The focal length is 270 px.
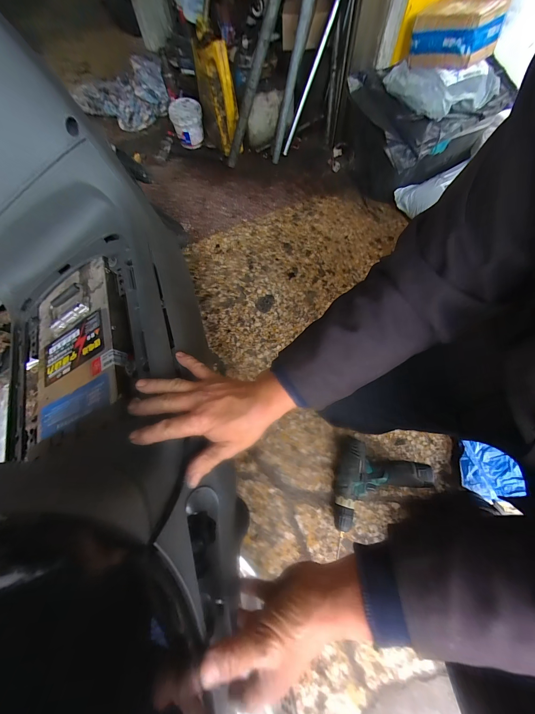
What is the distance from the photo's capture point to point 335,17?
859mm

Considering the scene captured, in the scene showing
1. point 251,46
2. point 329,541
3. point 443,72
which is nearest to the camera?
point 329,541

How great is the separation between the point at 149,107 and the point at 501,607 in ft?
5.605

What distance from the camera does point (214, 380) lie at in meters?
0.326

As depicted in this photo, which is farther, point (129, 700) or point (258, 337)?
point (258, 337)

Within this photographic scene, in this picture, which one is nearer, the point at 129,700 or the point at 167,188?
the point at 129,700

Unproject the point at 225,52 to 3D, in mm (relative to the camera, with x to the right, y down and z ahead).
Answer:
(-129, -928, 820)

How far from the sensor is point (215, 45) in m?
0.796

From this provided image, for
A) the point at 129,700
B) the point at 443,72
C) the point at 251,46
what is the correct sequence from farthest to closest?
the point at 251,46, the point at 443,72, the point at 129,700

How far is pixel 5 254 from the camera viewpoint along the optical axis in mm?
467

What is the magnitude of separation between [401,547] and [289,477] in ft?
1.399

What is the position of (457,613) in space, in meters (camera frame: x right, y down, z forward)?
(0.146, 0.197, 0.207)

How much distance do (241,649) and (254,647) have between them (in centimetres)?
1.1

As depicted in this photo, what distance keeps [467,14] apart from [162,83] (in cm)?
106.3

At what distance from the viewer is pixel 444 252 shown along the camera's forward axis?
0.775 ft

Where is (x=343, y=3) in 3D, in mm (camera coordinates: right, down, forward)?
(237, -1102, 839)

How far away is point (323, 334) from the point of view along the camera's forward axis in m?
0.299

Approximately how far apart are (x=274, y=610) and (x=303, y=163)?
4.246 feet

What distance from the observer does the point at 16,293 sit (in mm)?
522

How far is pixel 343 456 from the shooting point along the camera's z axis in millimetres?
617

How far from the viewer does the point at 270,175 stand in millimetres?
1056

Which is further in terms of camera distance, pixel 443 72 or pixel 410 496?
pixel 443 72

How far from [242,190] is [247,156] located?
19.4 centimetres
